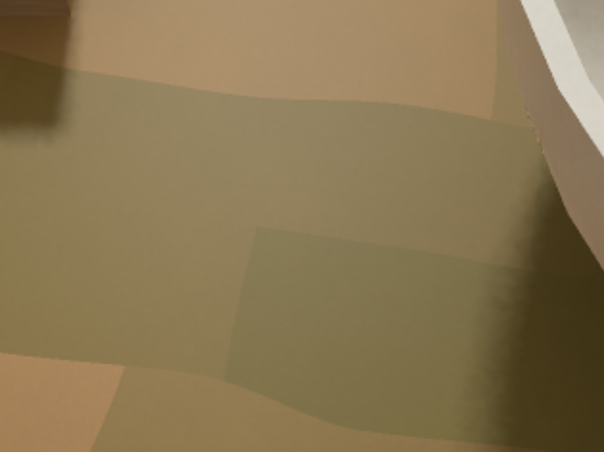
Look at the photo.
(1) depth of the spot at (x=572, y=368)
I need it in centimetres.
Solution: Looks like 17.4 cm.
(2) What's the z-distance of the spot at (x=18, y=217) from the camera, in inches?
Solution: Depth: 7.2 in.
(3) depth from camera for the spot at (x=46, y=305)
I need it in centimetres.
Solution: Maybe 17.8 cm.
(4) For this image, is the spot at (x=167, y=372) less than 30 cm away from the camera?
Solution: yes
